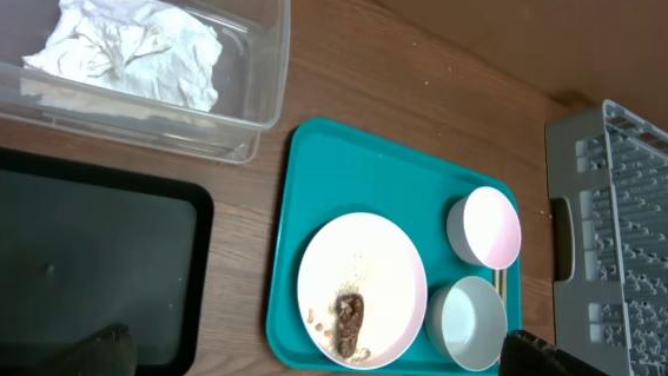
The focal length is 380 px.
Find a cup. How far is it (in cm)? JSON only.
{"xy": [465, 315], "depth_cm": 54.2}
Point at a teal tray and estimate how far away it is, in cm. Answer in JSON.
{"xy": [356, 172], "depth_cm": 51.8}
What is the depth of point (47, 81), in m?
0.300
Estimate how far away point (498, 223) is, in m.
0.581
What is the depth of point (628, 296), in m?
0.654
